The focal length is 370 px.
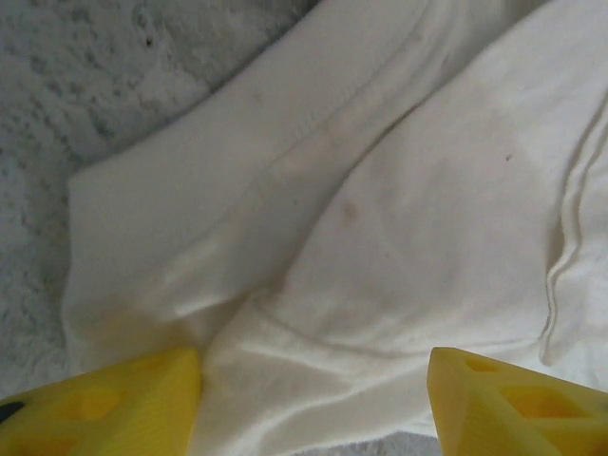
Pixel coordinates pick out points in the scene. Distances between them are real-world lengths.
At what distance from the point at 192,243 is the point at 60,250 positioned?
1.10 inches

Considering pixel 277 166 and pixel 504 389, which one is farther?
pixel 277 166

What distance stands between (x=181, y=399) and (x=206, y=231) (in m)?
0.04

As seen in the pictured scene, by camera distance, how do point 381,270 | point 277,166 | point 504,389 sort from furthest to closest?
point 381,270 → point 277,166 → point 504,389

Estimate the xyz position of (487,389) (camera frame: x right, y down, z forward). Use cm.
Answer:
(3.3, 3.0, 6.8)

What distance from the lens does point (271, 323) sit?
10.1 centimetres

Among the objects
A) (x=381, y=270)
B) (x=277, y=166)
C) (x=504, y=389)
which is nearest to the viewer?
(x=504, y=389)

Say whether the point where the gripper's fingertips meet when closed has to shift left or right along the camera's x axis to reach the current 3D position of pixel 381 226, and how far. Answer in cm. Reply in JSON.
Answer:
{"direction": "right", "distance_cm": 2.2}

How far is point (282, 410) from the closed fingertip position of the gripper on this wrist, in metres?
0.02

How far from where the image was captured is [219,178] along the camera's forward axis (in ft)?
0.29

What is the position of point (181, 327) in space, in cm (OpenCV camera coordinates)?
(-3.3, 2.5, 9.6)

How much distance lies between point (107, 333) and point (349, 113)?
0.08 m

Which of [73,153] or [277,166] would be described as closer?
[73,153]

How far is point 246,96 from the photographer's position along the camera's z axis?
0.08 meters

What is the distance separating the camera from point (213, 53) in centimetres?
7.7

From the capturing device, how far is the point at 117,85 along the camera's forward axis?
0.235 feet

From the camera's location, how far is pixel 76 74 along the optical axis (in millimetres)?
68

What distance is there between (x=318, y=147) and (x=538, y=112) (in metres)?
0.08

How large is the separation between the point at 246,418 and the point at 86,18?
0.10 meters

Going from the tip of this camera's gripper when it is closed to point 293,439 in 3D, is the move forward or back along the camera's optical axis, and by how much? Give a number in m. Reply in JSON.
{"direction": "forward", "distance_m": 0.022}

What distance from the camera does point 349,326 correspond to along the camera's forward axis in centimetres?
11.3

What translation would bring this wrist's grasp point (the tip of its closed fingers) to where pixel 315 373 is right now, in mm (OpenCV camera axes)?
(1, 8, 16)

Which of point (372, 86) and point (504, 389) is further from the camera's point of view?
point (372, 86)

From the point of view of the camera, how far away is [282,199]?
0.10 meters

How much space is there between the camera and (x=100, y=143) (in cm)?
7.5

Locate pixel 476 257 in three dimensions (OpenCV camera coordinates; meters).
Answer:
(0.062, 0.011, 0.138)

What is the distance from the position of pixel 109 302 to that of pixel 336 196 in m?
0.07
